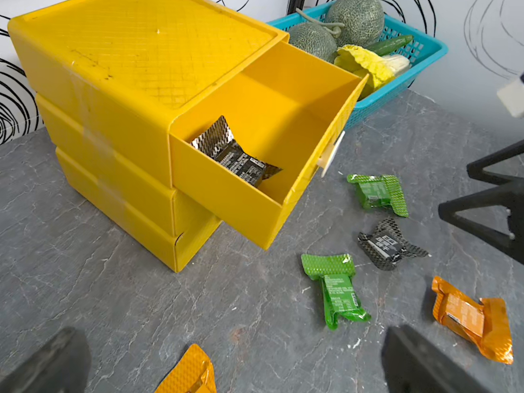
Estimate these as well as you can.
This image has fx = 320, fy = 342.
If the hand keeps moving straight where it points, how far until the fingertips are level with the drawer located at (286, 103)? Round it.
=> 30cm
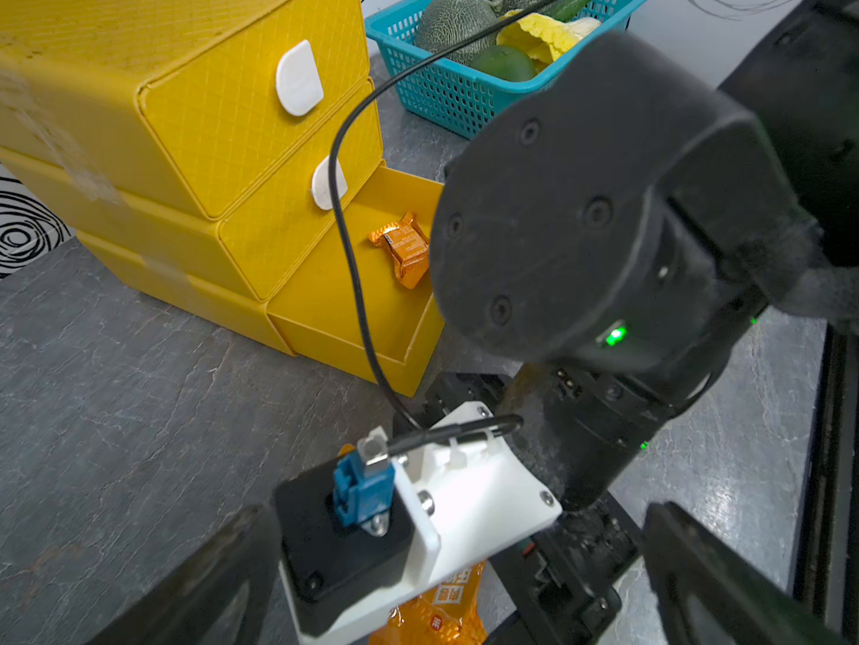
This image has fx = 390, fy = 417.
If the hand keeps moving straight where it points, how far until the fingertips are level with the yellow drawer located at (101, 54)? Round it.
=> 16cm
